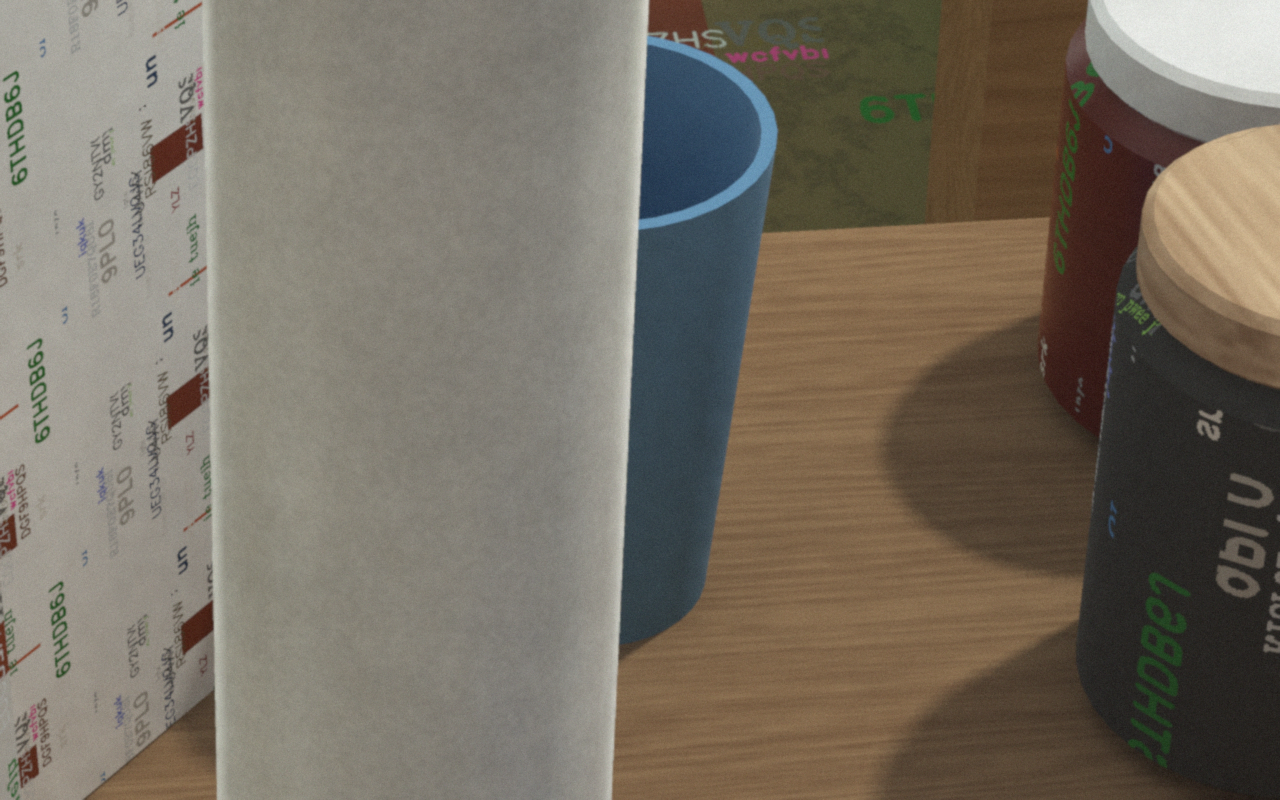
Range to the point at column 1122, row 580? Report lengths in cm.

About 77.1 cm

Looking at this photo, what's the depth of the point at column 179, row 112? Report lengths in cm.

About 71.9 cm

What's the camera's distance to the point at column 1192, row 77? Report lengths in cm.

About 80.5 cm

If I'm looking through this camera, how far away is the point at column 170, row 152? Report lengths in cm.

About 72.1 cm

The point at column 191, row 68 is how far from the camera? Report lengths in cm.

About 71.7 cm

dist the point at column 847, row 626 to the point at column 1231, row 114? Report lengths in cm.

About 12.8 cm

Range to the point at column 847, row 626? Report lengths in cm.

About 82.3 cm

